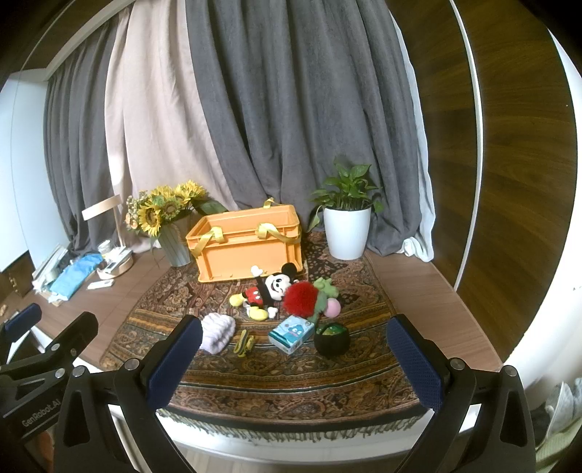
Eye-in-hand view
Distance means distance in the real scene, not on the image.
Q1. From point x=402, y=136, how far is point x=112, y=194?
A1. 1.137m

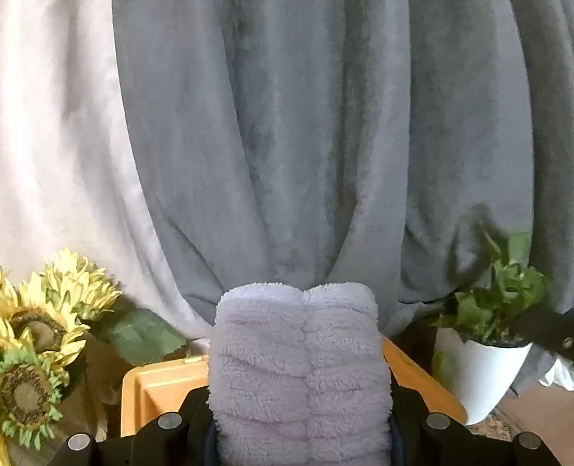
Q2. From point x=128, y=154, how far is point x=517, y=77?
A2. 0.519m

